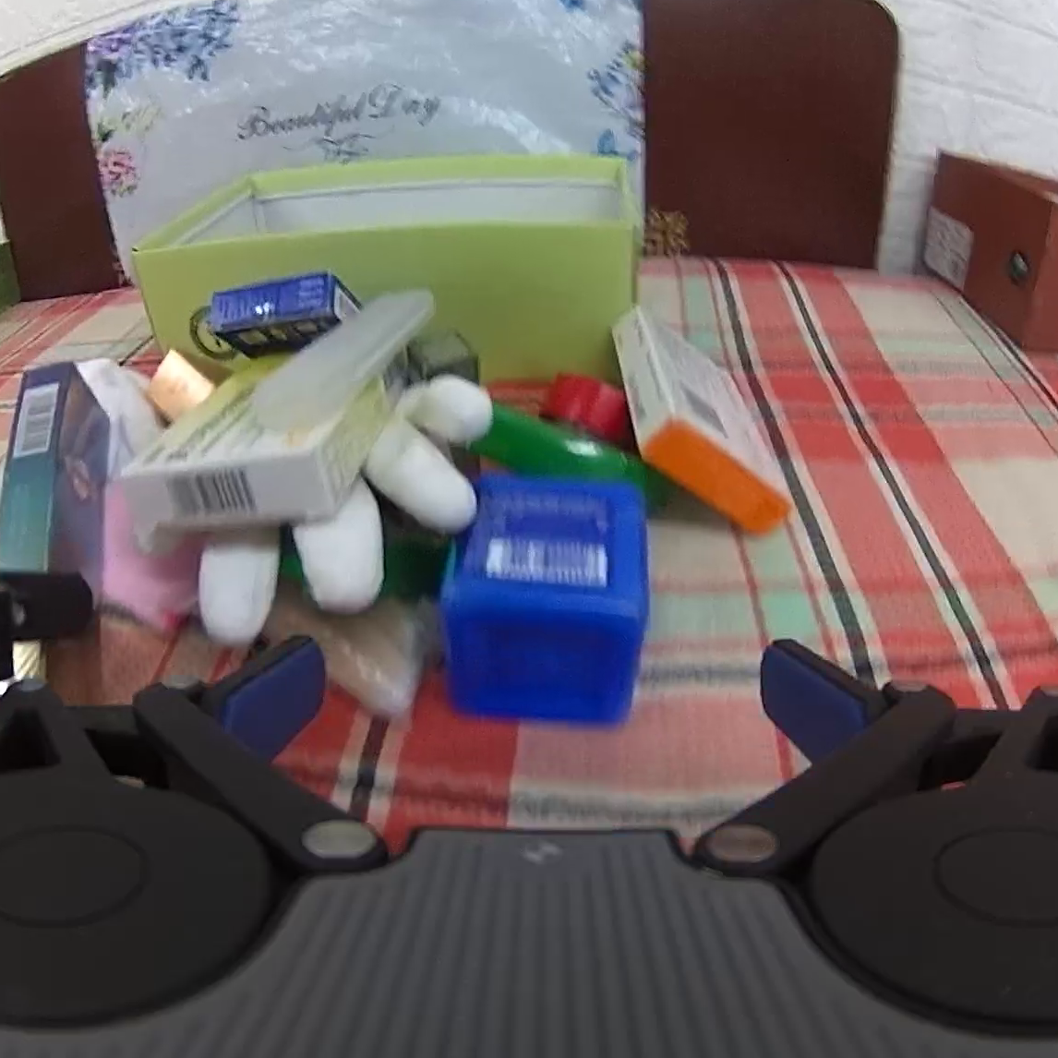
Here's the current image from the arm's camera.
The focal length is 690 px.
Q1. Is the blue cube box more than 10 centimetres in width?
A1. no

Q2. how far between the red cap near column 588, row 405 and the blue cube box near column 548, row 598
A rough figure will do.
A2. 13 centimetres

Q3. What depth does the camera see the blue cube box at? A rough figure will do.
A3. 17 centimetres

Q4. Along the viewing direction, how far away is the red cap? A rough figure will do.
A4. 28 centimetres

